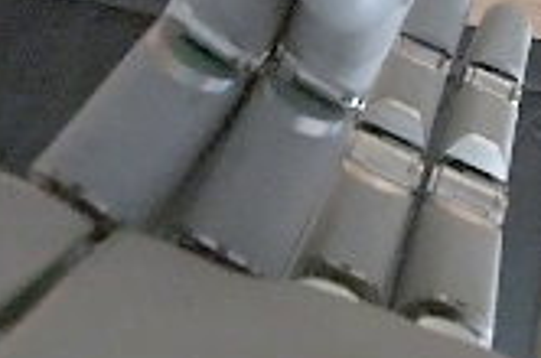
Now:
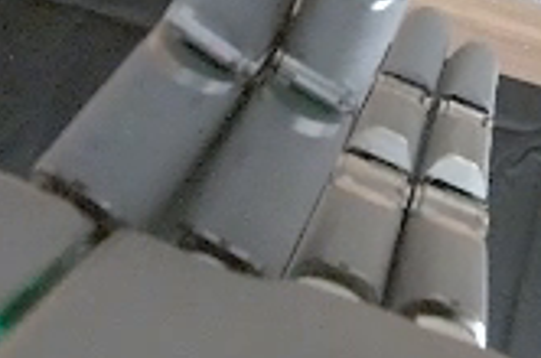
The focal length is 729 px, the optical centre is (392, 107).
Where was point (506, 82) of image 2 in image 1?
[535, 45]
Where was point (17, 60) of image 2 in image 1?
[38, 60]
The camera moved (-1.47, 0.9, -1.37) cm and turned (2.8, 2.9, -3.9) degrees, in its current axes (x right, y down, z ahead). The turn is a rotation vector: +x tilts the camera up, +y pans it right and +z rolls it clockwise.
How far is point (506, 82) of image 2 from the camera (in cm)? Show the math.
Same point in image 1: (535, 45)
Lens distortion: small
With the camera's turn undone = (535, 45) rotated by (-2.8, -2.9, 3.9) degrees = (499, 90)
Parallax in y = 90 − 82 = 8 px, too small to triangulate
Estimated depth ≈ 76.2 cm
